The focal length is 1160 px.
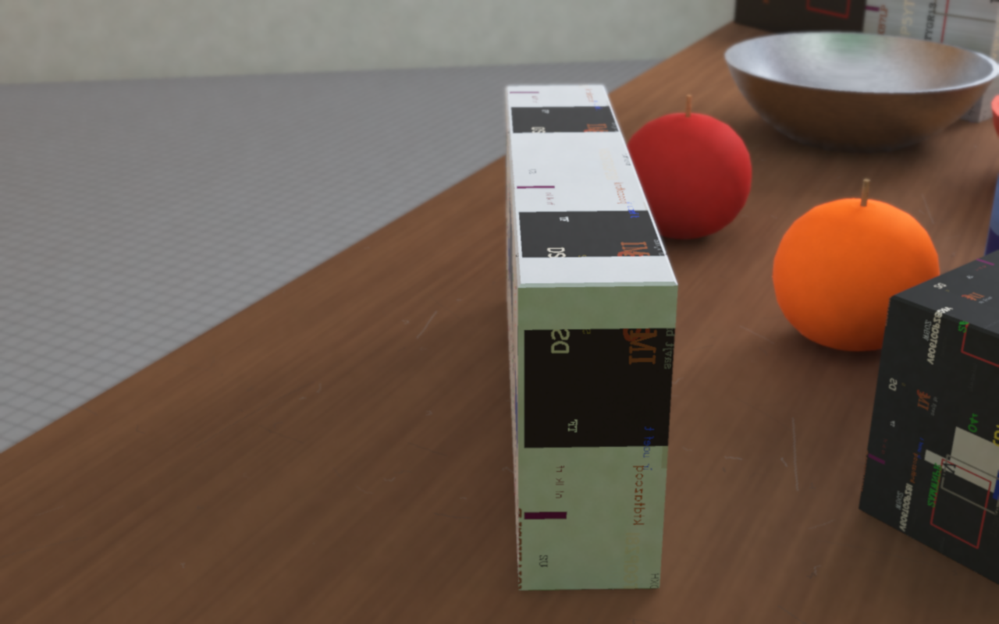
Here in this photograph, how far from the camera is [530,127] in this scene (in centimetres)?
40.7

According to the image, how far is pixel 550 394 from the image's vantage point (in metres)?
0.296

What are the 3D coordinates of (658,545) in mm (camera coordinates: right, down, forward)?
(43, 64, 316)

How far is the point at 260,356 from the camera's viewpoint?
0.454m

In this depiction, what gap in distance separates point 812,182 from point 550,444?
0.387m

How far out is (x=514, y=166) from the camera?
1.204ft

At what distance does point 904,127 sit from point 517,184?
37.6cm

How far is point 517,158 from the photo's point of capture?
37.4 cm

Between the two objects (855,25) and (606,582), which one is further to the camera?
(855,25)

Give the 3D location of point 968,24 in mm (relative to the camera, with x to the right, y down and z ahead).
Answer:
(293, -180, 724)

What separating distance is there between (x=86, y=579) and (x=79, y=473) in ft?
0.192

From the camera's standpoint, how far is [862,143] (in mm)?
666

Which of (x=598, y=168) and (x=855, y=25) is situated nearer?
(x=598, y=168)

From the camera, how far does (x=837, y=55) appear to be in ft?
2.513

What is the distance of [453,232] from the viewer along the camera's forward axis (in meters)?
0.574

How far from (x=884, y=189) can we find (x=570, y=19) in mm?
3117

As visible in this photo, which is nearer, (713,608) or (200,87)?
(713,608)
